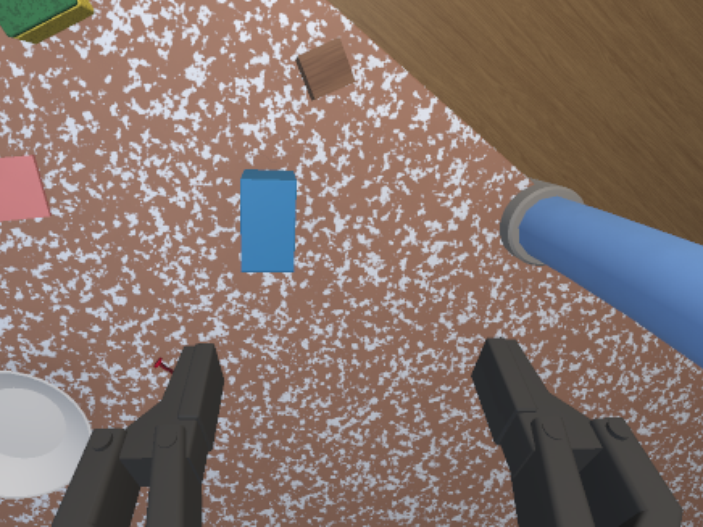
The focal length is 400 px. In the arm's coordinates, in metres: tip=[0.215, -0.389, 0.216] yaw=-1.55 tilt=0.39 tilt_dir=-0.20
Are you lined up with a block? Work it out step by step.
Block: pixel (268, 221)
Going straight down, the gripper lands at: (294, 182)
Offset right in the picture ≈ -0.027 m
Offset up in the picture ≈ -0.022 m
Picture right, in the arm's axes = (cos(yaw), sin(yaw)) = (cos(-1.55), sin(-1.55)) = (0.021, -1.000)
Picture up, in the arm's axes = (-sin(yaw), cos(yaw)) = (1.000, 0.021)
Move = offset right × picture right + offset up × picture up = -0.027 × (0.021, -1.000) + (-0.022) × (1.000, 0.021) = (-0.023, 0.027) m
Goal = tip + move = (0.215, -0.389) + (-0.023, 0.027) = (0.192, -0.362) m
Distance to move = √((-0.023)² + 0.027²) = 0.035 m
Lined up (within 0.02 m)? 0.035 ≥ 0.02, so no
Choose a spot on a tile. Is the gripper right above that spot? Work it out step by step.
Tile: pixel (8, 187)
Going straight down, the gripper lands at: (294, 182)
Offset right in the picture ≈ -0.272 m
Offset up in the picture ≈ 0.006 m
Picture right, in the arm's axes = (cos(yaw), sin(yaw)) = (cos(-1.55), sin(-1.55)) = (0.021, -1.000)
Picture up, in the arm's axes = (-sin(yaw), cos(yaw)) = (1.000, 0.021)
Move = offset right × picture right + offset up × picture up = -0.272 × (0.021, -1.000) + 0.006 × (1.000, 0.021) = (0.000, 0.272) m
Goal = tip + move = (0.215, -0.389) + (0.000, 0.272) = (0.215, -0.117) m
Distance to move = √(0.000² + 0.272²) = 0.272 m
Lined up (within 0.02 m)? 0.272 ≥ 0.02, so no
